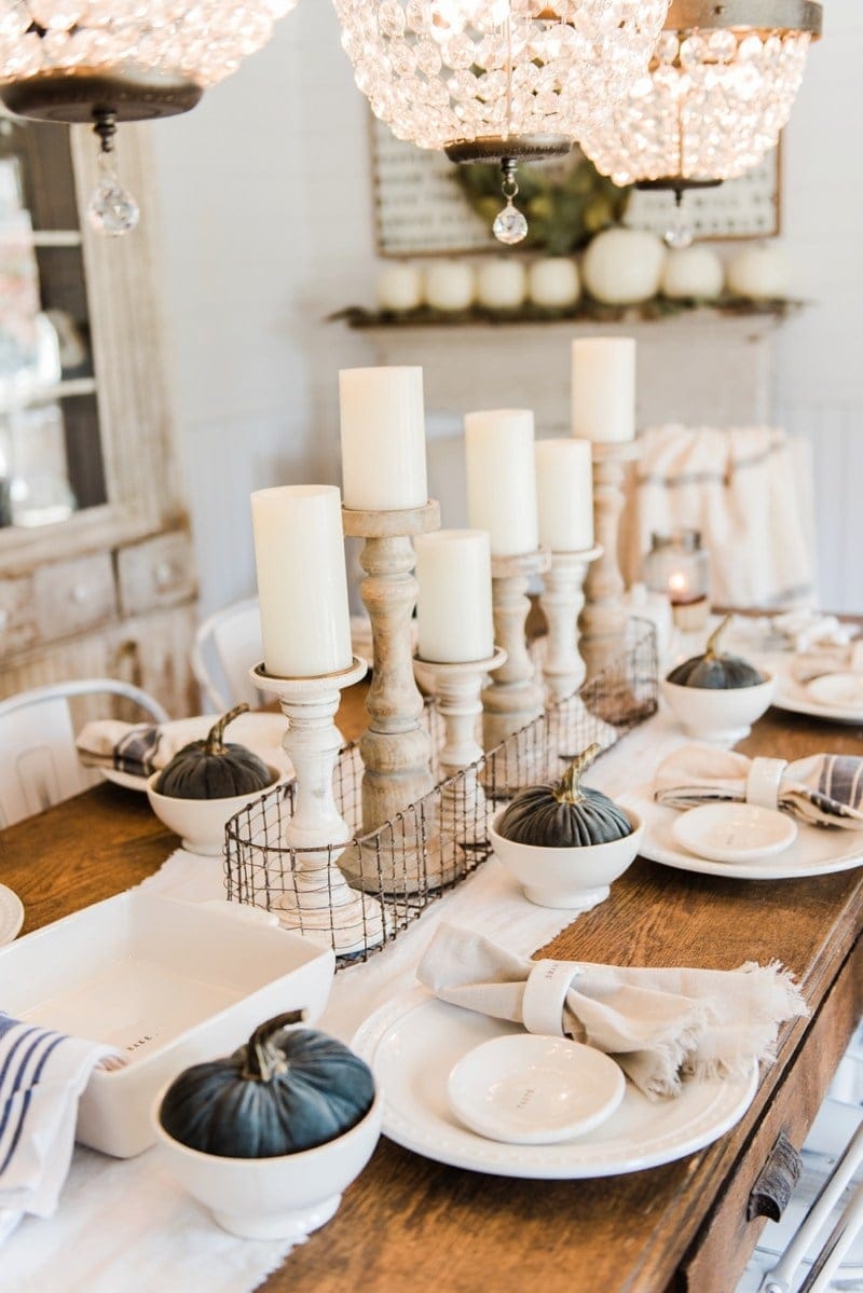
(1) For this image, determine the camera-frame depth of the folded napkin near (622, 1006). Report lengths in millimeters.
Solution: 1599 millimeters from the camera.
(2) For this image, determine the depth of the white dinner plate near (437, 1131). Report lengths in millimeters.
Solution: 1485 millimeters from the camera.
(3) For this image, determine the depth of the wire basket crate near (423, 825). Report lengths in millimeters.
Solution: 1916 millimeters from the camera.
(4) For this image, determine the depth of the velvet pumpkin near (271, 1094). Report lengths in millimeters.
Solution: 1388 millimeters from the camera.
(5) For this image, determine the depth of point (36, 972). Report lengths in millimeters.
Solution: 1705 millimeters from the camera.
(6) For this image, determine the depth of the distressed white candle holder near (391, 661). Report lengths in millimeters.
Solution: 1903 millimeters from the camera.
